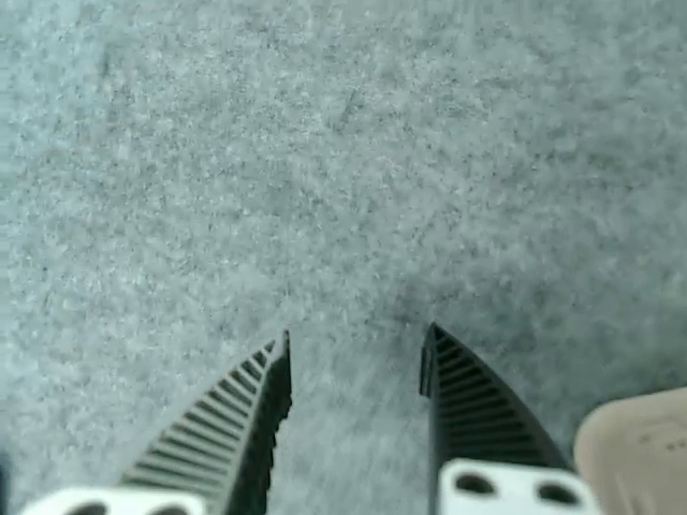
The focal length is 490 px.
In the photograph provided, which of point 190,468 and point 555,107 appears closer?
point 190,468

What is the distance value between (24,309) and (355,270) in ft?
0.40

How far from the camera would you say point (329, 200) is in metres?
0.17

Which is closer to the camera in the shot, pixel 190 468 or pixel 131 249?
pixel 190 468

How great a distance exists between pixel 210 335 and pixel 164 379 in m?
0.02

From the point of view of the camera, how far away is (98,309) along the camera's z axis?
0.18 meters

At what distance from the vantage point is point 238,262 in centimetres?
17.4

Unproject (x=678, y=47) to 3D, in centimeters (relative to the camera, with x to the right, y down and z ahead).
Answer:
(11.9, -7.1, 16.8)

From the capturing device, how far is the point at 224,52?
175 millimetres

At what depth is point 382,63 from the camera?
6.78 inches

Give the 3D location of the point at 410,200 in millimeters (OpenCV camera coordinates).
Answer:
(27, -19, 171)

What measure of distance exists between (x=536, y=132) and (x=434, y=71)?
41 millimetres

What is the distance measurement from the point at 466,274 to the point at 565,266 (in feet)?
0.11

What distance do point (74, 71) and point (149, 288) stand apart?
0.08 m

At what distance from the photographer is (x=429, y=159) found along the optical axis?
0.562 feet

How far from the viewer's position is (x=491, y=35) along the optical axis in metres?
0.17

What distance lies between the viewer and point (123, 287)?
17.6 centimetres

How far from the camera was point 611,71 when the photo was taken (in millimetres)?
169

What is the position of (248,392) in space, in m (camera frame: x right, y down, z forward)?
(-0.018, 0.029, 0.101)

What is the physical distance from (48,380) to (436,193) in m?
0.15

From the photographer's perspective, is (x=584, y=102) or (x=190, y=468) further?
(x=584, y=102)
